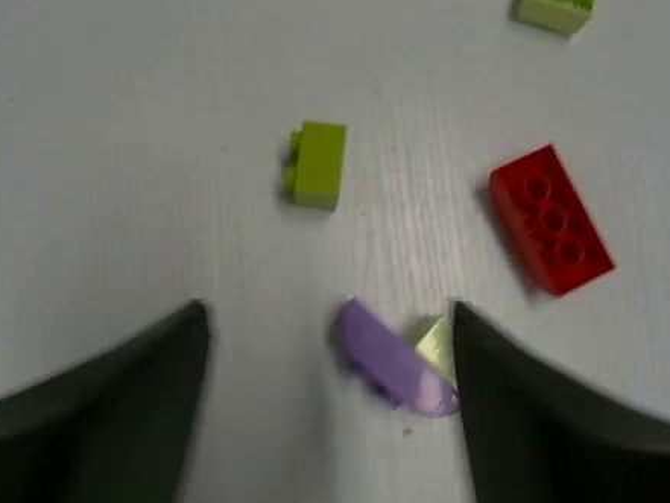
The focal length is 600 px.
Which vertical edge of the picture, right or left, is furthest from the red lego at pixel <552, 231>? Left
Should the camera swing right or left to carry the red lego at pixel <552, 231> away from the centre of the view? Left
